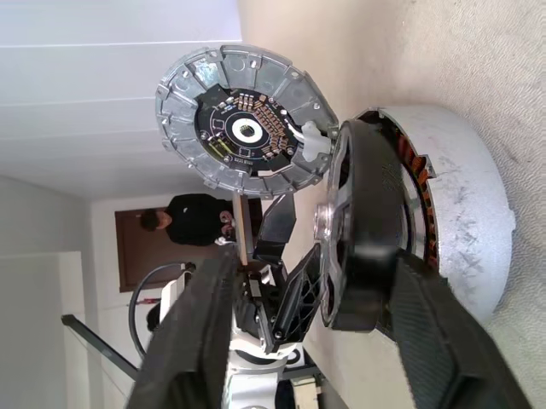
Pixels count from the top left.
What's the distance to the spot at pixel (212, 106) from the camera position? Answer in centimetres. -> Close to 16.4 cm.
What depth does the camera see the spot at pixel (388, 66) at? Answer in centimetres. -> Approximately 16.7 cm.
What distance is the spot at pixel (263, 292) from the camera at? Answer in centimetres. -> I'd estimate 26.8 cm.
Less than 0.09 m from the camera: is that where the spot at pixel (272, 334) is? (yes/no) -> no
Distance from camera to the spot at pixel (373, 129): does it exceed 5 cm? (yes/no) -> yes
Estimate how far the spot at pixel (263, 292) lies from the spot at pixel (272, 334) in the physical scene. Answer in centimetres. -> I get 4.4 cm.
